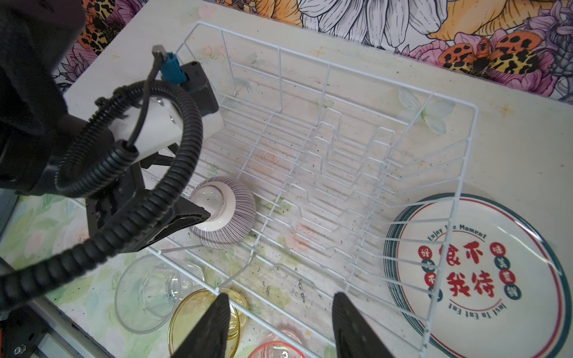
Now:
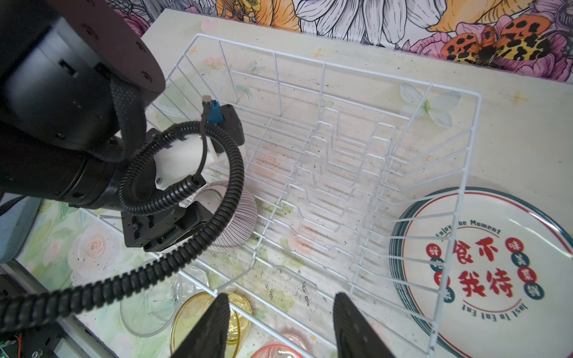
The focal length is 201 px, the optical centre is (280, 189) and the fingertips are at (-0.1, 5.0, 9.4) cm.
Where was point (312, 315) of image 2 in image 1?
[307, 311]
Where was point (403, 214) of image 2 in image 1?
[398, 217]
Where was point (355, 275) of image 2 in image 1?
[351, 274]
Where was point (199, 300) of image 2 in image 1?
[197, 297]
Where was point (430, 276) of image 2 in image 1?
[421, 277]
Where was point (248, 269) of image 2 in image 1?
[245, 266]
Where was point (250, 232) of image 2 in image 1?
[249, 229]
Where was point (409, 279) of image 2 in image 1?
[402, 280]
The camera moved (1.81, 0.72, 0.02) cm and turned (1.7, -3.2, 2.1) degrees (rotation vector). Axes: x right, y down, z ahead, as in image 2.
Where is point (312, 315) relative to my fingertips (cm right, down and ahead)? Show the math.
In image 1: (307, 311)
Lens distortion: small
Without the rotation = (307, 311) rotated by (-1.7, 3.2, -2.1) degrees = (324, 319)
Shift in x = 324 - 312 = 12 px
Pixels from centre = 324 - 280 = 44 px
Depth = (focal length * move right - pixels from centre * move ahead) / shift = (201 * 1.81 - 44 * 0.02) / 12 = (363.81 - 0.88) / 12 = 362.93 / 12 = 30.2 cm
Right of the camera ≈ 4.8 cm
Down from the camera ≈ 17.7 cm
Offset = (right, down, depth) - fingertips = (4.8, 17.7, 30.2) - (-0.1, 5.0, 9.4) = (4.9, 12.7, 20.8) cm
Would the fingertips close on that exact spot? no
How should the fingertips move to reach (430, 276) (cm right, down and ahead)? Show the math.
In image 1: (421, 277)
Lens distortion: small
Without the rotation = (421, 277) rotated by (-1.7, 3.2, -2.1) degrees = (444, 282)
Shift in x = 444 - 430 = 14 px
Pixels from centre = 444 - 280 = 164 px
Depth = (focal length * move right - pixels from centre * move ahead) / shift = (201 * 1.81 - 164 * 0.02) / 14 = (363.81 - 3.28) / 14 = 360.53 / 14 = 25.8 cm
Right of the camera ≈ 19.3 cm
Down from the camera ≈ 10.5 cm
Offset = (right, down, depth) - fingertips = (19.3, 10.5, 25.8) - (-0.1, 5.0, 9.4) = (19.4, 5.5, 16.4) cm
Would the fingertips close on that exact spot? no
